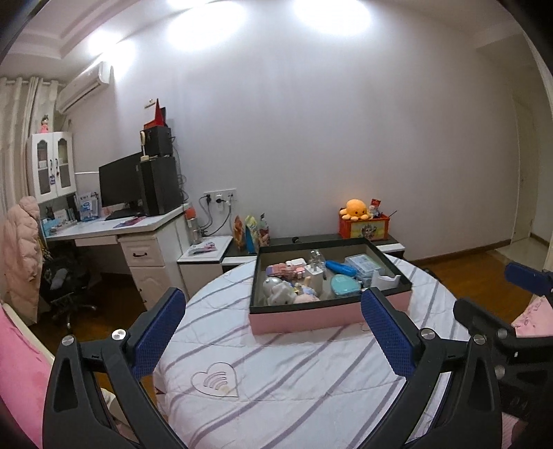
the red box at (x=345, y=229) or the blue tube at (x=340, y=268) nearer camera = blue tube
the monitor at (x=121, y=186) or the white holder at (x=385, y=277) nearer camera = white holder
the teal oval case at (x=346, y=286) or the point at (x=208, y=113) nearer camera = teal oval case at (x=346, y=286)
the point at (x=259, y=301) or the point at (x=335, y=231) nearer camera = point at (x=259, y=301)
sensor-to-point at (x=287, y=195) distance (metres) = 1.49
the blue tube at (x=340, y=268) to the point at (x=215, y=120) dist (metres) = 1.36
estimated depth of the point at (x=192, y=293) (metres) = 1.34
